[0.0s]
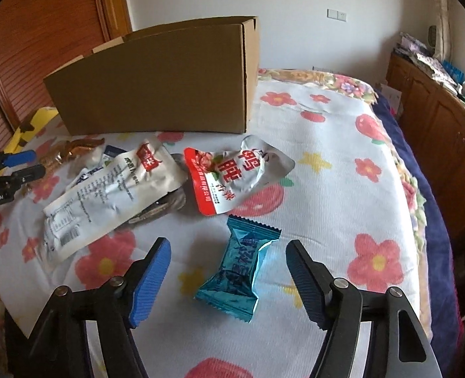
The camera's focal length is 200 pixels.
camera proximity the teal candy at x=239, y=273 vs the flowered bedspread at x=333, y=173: teal candy
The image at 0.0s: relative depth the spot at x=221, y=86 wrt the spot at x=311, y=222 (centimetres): 3.0
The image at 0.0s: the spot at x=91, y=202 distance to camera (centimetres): 14.0
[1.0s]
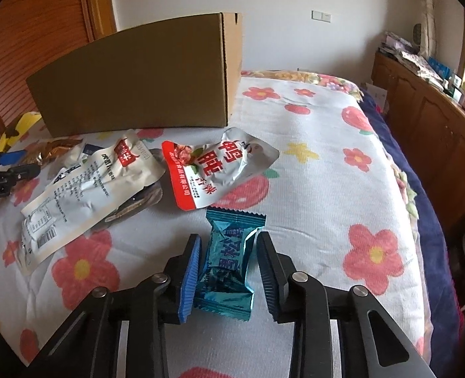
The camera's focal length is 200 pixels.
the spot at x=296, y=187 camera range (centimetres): 15.5
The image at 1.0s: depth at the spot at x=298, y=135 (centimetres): 20.0
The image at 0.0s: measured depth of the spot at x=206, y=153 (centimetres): 18.8
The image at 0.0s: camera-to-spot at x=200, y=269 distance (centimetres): 13.0
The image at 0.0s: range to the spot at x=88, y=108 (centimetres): 21.2
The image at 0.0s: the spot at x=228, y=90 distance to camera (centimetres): 18.1
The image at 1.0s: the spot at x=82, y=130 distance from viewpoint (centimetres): 22.3
